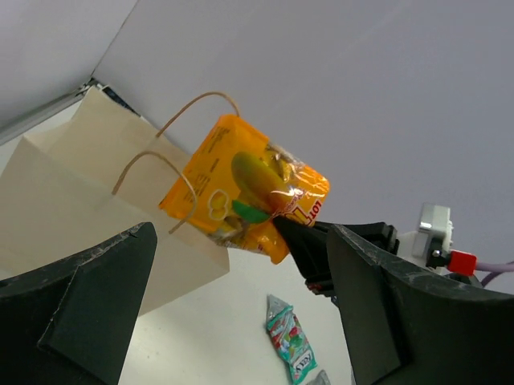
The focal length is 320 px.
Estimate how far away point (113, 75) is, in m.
0.81
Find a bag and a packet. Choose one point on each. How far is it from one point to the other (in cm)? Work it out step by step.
Bag: pixel (59, 206), depth ≈ 35.6 cm
Packet: pixel (246, 180), depth ≈ 32.4 cm
Offset across the image ≈ 21.6 cm
Depth offset = 35.6 − 32.4 = 3.2 cm
Distance = √(offset across the image² + depth offset²) = √(21.6² + 3.2²) = 21.8 cm
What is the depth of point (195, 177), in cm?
33.1
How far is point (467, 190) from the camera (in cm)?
80.5
